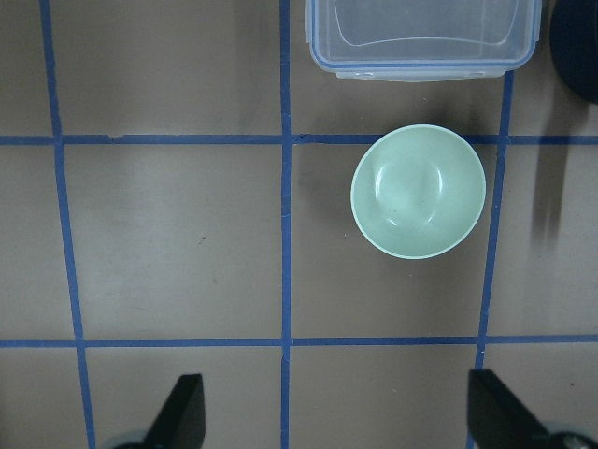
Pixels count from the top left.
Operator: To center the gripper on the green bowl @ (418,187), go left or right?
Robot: right
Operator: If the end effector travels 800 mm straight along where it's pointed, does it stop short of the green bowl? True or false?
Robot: false
